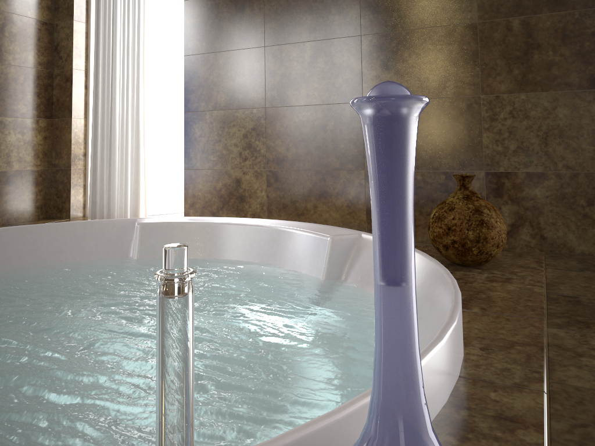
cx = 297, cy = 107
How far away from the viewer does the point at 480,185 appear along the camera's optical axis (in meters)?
2.36

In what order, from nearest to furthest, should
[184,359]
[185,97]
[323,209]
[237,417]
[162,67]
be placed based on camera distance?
[184,359]
[237,417]
[323,209]
[185,97]
[162,67]

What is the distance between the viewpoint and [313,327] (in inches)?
45.2

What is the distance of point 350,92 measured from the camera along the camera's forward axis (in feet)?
8.79

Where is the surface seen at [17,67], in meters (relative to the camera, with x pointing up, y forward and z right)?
(0.27, 3.45, -1.92)

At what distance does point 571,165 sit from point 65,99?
10.6 ft

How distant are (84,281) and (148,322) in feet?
1.67

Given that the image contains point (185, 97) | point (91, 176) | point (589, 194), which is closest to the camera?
point (589, 194)

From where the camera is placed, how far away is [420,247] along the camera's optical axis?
70.5 inches

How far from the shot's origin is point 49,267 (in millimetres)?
1784

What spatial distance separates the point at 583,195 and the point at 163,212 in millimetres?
3015

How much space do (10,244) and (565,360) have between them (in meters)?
1.78

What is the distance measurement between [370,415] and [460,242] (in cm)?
121

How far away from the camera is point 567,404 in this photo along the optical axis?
3.09 ft

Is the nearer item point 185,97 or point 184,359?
point 184,359

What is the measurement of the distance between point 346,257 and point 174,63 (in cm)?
287

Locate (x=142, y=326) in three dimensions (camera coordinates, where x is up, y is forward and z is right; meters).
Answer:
(-0.51, 1.17, -0.36)

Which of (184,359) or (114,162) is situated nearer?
(184,359)

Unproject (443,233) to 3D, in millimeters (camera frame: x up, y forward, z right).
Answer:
(-372, 1480, 429)

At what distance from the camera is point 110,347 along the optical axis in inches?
41.5

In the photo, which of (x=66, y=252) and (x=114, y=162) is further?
(x=114, y=162)

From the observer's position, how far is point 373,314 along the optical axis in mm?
1227

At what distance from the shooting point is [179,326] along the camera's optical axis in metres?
0.33
